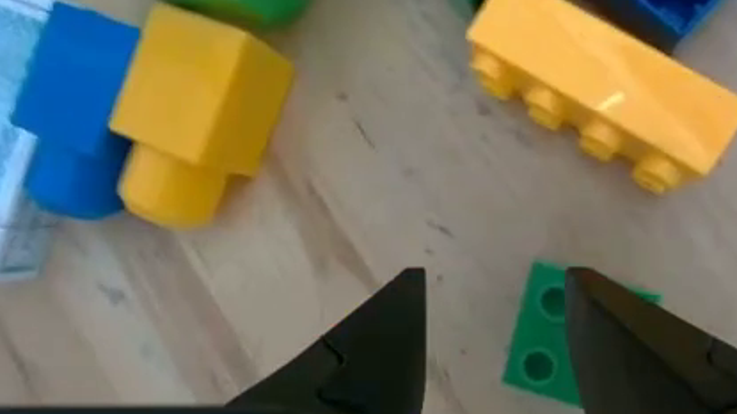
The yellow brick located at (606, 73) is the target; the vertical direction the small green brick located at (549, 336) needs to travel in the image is up.
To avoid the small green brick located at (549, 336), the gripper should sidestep left.
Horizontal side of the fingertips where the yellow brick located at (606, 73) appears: right
